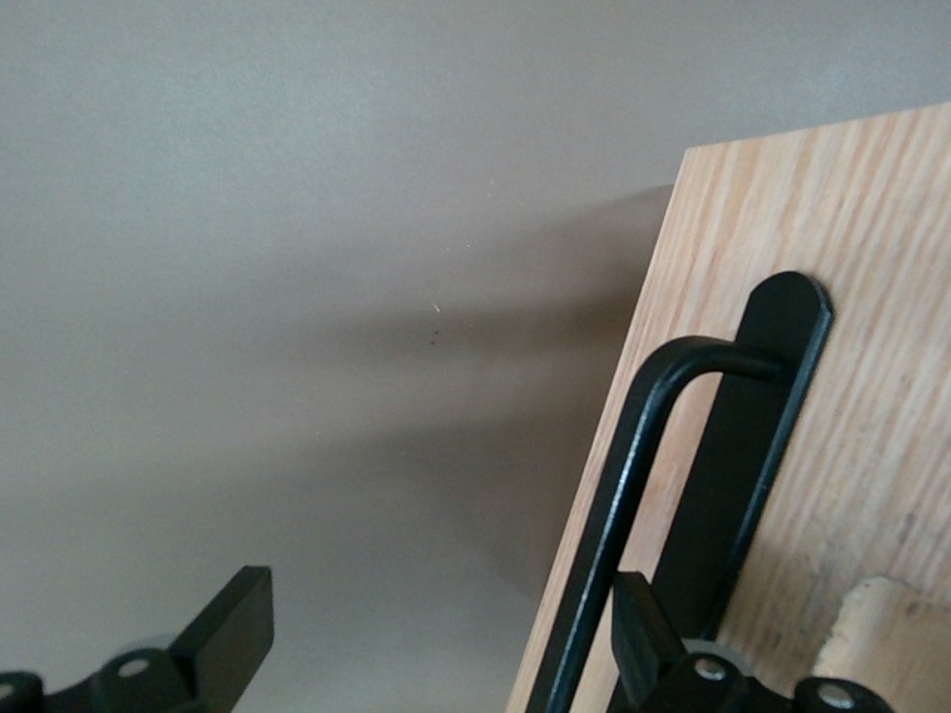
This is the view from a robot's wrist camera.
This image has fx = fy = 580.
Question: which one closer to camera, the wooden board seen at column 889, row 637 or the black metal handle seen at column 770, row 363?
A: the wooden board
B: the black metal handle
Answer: A

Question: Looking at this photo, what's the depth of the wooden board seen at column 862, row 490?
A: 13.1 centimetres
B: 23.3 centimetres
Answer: A

